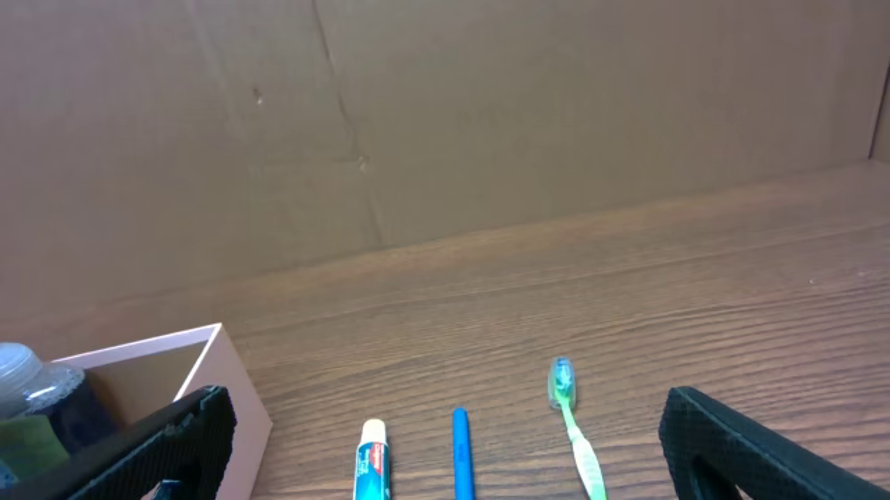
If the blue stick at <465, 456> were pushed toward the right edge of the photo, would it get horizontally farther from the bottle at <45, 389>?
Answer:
yes
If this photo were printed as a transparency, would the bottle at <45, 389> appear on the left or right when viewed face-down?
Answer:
right
